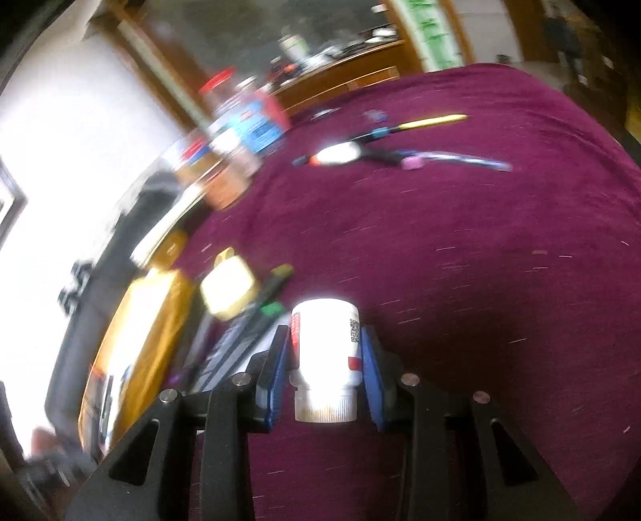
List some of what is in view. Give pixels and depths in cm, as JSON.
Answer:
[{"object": "gold-edged box", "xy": [148, 333], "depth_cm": 22.1}, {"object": "small white bottle", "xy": [325, 353], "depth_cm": 9.8}, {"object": "maroon tablecloth", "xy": [461, 261], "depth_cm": 14.8}, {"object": "white tube", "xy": [339, 154], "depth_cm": 28.7}]

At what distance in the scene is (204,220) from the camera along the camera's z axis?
0.454m

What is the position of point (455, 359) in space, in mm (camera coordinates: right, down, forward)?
(74, 49, 116)

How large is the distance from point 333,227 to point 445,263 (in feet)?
0.380

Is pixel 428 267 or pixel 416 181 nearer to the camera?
pixel 428 267

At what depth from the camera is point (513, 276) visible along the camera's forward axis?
12.1cm

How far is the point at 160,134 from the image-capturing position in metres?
1.310

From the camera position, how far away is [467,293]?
0.134m

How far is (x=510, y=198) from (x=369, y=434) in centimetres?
20.1

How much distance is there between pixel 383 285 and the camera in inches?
6.67

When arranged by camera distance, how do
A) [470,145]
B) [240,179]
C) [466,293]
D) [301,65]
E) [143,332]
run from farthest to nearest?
[301,65], [240,179], [143,332], [470,145], [466,293]

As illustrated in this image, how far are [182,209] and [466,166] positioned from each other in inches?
18.01

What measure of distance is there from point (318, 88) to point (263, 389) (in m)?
1.254

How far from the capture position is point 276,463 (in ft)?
0.404

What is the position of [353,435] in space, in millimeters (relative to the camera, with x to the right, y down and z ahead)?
(18, 94, 117)

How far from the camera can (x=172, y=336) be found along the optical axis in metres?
0.243

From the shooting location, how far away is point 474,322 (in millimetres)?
122

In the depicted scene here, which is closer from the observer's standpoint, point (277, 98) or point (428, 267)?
point (428, 267)
